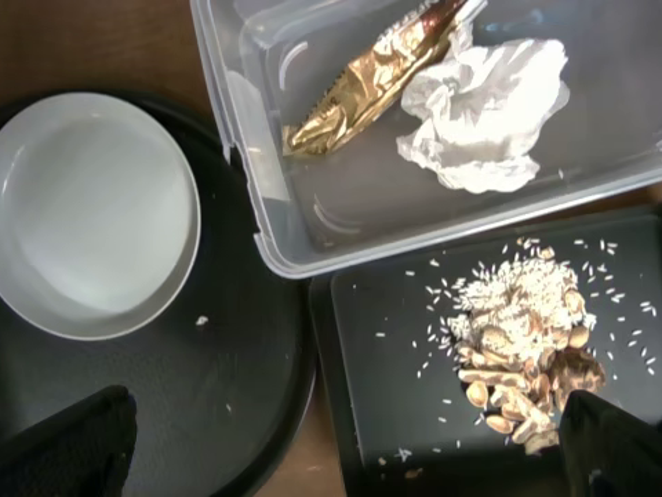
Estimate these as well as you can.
Question: Is there more horizontal room between the plate at (88, 214) and the right edge of the photo than between it and the left edge?
(A) no (B) yes
Answer: B

Question: With x increasing rightward, is the step dx from the round tray at (225, 401) to the image centre positive?
(A) yes (B) no
Answer: A

